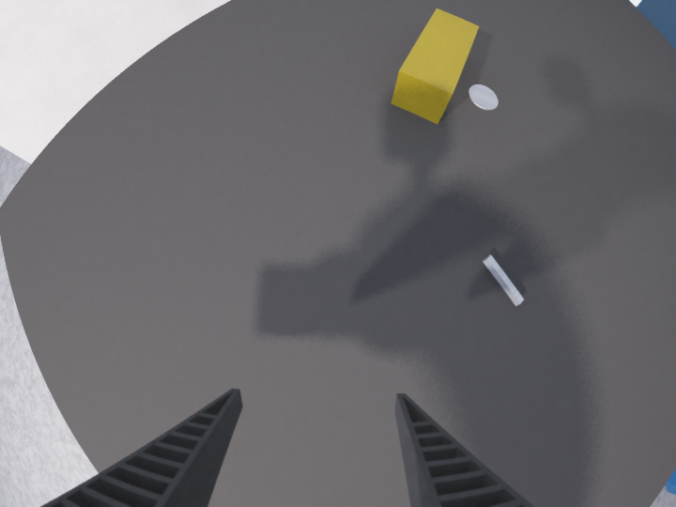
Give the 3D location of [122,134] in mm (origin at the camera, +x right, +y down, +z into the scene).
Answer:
(-176, -97, 201)

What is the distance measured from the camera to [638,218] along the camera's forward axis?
0.619ft

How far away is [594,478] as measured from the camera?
0.483 ft

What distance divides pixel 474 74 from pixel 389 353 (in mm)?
223

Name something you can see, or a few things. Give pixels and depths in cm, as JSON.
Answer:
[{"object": "coin", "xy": [483, 98], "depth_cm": 20.3}, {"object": "block", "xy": [434, 66], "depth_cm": 17.0}]

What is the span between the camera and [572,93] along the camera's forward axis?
0.212m

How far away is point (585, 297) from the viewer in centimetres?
17.7

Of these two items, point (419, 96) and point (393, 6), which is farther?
point (393, 6)

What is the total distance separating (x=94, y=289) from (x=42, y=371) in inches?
3.96

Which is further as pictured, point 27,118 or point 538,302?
point 27,118

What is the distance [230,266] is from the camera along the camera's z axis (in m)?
0.181

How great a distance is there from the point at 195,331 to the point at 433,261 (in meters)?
0.150

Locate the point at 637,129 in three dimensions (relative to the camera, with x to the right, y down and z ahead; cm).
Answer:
(32.3, -13.4, 20.8)

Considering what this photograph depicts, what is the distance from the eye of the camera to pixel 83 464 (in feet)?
2.721

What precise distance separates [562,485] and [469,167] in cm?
25.5

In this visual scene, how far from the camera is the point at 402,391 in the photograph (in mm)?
167

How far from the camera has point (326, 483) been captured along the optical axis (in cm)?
15.6

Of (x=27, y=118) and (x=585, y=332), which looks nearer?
(x=585, y=332)
